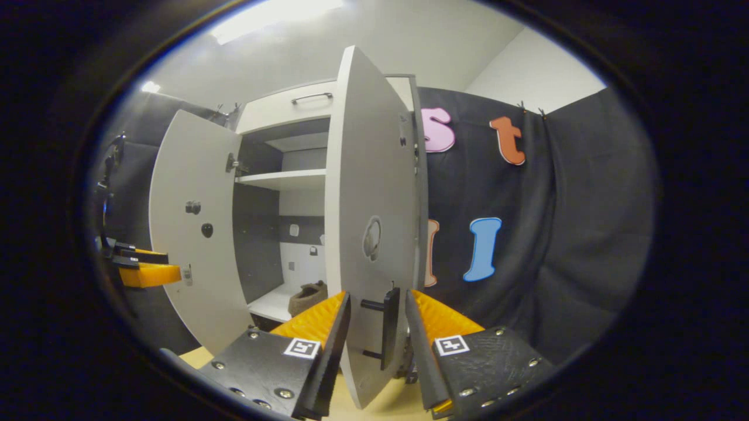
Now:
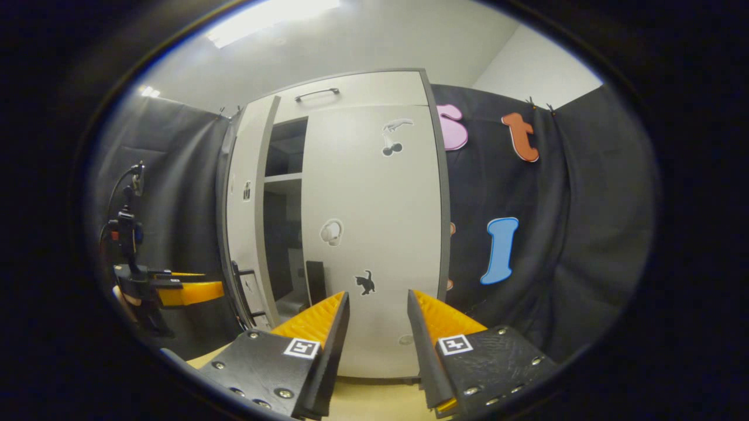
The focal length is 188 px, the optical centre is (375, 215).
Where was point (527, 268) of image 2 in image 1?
[510, 267]
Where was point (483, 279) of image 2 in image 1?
[466, 277]
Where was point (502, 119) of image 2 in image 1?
[490, 123]
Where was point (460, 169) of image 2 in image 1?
[444, 171]
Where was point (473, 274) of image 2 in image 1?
[456, 271]
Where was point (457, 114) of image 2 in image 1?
[446, 118]
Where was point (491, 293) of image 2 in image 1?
[474, 291]
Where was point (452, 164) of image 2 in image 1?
[436, 165]
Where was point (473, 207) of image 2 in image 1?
[455, 207]
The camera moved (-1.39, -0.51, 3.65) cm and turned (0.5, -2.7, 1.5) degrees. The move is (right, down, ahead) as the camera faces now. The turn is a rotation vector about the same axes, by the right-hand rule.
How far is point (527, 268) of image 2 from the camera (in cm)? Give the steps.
Same point in image 1: (510, 267)
Lens distortion: too large to triangulate
Depth by eye ≈ 58.2 cm
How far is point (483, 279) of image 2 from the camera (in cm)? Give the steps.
Same point in image 1: (466, 277)
Lens distortion: too large to triangulate
Depth by eye ≈ 63.1 cm
